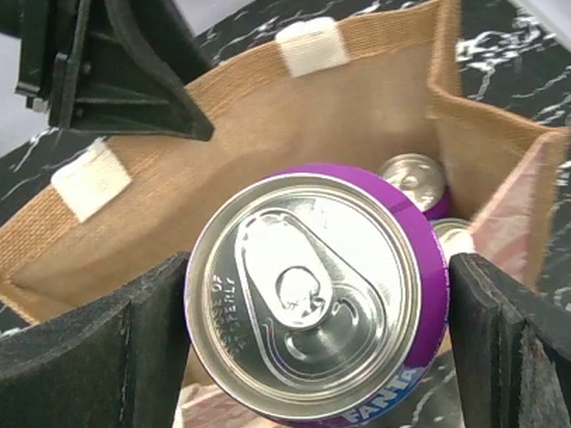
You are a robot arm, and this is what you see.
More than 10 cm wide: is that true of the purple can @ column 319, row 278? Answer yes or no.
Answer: no
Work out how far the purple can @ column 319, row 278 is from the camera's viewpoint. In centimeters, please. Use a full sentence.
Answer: The purple can @ column 319, row 278 appears at a camera distance of 12.2 cm.
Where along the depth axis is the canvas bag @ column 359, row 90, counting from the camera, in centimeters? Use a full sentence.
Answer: The distance from the camera to the canvas bag @ column 359, row 90 is 38.3 cm.
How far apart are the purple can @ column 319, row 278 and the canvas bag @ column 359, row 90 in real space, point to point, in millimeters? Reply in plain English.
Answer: Straight-line distance, the purple can @ column 319, row 278 to the canvas bag @ column 359, row 90: 277 mm.
